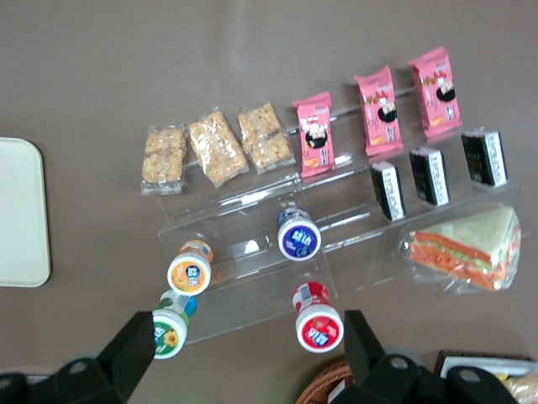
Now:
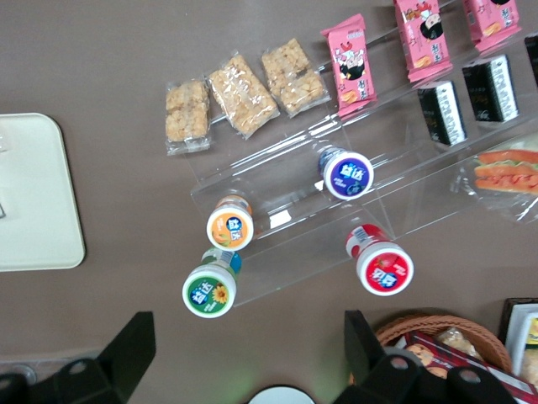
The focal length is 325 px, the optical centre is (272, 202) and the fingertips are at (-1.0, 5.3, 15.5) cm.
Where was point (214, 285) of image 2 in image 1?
[166, 329]
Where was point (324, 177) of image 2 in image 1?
[278, 237]
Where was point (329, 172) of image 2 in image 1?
[282, 236]
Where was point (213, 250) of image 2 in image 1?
[172, 292]
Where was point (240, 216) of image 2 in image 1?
[199, 265]
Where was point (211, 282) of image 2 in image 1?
[164, 327]
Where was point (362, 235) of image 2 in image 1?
[306, 293]
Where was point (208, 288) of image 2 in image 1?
[160, 332]
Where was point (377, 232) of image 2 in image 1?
[319, 292]
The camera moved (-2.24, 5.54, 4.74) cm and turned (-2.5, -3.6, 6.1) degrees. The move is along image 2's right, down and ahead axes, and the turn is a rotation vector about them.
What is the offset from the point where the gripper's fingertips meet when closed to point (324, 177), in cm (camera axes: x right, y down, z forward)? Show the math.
In image 1: (278, 237)
Lens distortion: small
Corrected for the turn = (278, 237) rotated by (2.5, 3.6, -6.1) degrees = (301, 221)
Parallax in y = 221 - 177 = 44 px
Pixels from centre = 221 - 202 = 19 px
Depth = (focal length * move down - pixels from centre * move ahead) / parallax = (325 * 5.54 - 19 * 4.74) / 44 = (1800.5 - 90.06) / 44 = 1710.44 / 44 = 38.9 cm
Right of the camera = (x - centre x) * depth / focal length = (324 - 272) * 38.9 / 325 = 6.2 cm
Down from the camera = (y - centre y) * depth / focal length = (177 - 202) * 38.9 / 325 = -3.0 cm
Offset = (right, down, depth) - fingertips = (6.2, -3.0, 38.9) - (-1.0, 5.3, 15.5) = (7.2, -8.3, 23.4) cm
Is that point where the fingertips would close? no
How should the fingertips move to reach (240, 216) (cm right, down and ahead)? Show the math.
In image 1: (199, 265)
Lens distortion: small
Corrected for the turn = (199, 265) rotated by (2.5, 3.6, -6.1) degrees = (227, 256)
Parallax in y = 256 - 216 = 40 px
Pixels from centre = 256 - 202 = 54 px
Depth = (focal length * move down - pixels from centre * move ahead) / parallax = (325 * 5.54 - 54 * 4.74) / 40 = (1800.5 - 255.96) / 40 = 1544.54 / 40 = 38.6 cm
Right of the camera = (x - centre x) * depth / focal length = (240 - 272) * 38.6 / 325 = -3.8 cm
Down from the camera = (y - centre y) * depth / focal length = (216 - 202) * 38.6 / 325 = 1.7 cm
Offset = (right, down, depth) - fingertips = (-3.8, 1.7, 38.6) - (-1.0, 5.3, 15.5) = (-2.8, -3.6, 23.1) cm
Is that point where the fingertips would close? no
